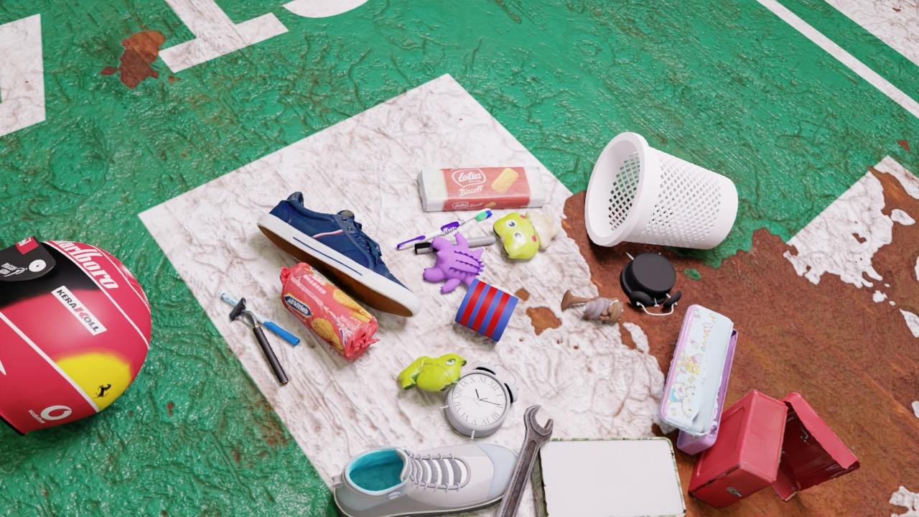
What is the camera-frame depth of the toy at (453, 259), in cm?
107.0
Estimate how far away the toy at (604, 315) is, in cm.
107.9
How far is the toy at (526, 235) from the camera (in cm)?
113.6
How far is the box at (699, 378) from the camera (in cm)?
100.5
